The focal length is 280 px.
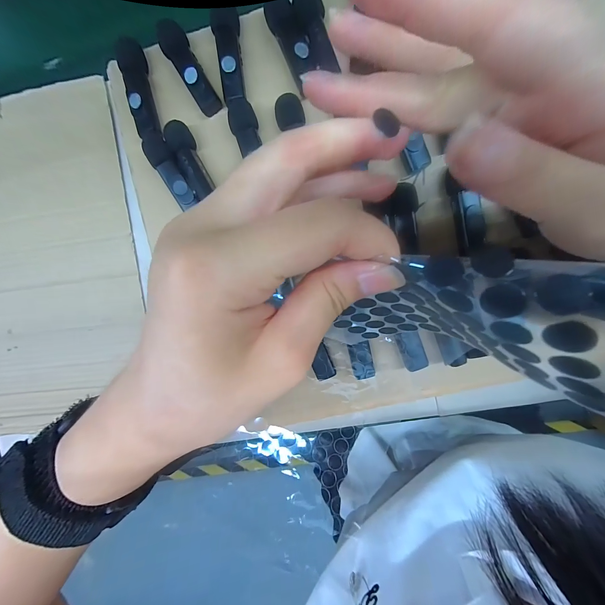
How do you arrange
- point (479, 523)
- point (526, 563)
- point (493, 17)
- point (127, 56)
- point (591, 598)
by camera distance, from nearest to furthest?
point (493, 17) < point (591, 598) < point (526, 563) < point (479, 523) < point (127, 56)

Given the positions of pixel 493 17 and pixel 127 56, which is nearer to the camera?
pixel 493 17

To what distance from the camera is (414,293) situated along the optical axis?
0.13 meters

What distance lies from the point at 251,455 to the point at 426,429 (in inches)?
9.45

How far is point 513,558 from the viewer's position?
13.3 centimetres

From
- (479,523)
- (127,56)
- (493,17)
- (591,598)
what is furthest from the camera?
(127,56)

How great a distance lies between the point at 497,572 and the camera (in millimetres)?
133

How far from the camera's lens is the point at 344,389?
0.20 metres

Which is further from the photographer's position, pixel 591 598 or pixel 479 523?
pixel 479 523

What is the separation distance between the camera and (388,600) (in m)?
0.14

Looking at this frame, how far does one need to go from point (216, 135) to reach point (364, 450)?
0.37 metres

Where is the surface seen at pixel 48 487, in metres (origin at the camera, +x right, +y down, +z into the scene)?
(-0.094, 0.069, 0.106)

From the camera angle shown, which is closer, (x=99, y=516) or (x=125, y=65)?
(x=99, y=516)

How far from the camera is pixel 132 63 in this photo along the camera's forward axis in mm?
205

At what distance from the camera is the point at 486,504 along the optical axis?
0.15 metres

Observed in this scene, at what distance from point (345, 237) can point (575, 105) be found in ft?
0.21

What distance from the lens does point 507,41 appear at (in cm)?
6.5

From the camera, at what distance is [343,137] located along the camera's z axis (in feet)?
0.28

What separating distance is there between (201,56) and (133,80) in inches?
2.07

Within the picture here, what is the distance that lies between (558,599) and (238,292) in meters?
0.18

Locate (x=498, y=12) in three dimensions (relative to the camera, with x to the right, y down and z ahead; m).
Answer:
(0.043, -0.064, 0.063)

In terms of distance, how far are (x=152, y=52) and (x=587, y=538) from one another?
377 millimetres

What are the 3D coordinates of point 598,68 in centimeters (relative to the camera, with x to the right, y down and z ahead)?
(6.8, -5.3, 6.5)
